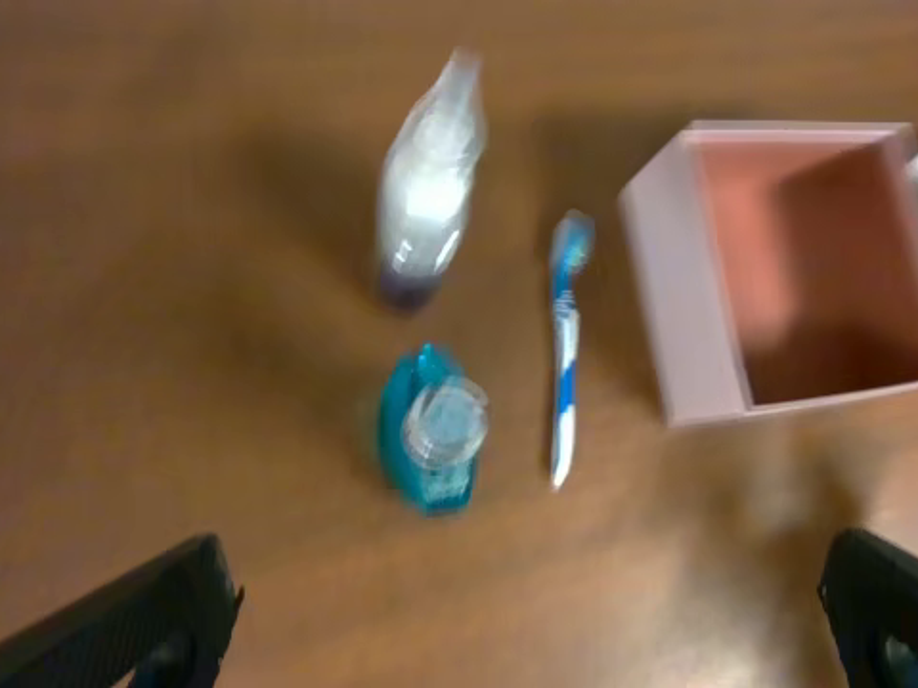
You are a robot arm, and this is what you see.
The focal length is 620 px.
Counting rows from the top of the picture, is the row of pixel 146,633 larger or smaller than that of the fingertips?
Larger.

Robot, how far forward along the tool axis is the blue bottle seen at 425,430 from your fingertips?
0.134m.

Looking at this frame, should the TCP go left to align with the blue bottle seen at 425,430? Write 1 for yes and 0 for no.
1

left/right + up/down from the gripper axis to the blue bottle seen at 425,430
0.043m to the left / 0.066m down.

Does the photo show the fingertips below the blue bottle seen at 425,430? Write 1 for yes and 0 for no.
1.

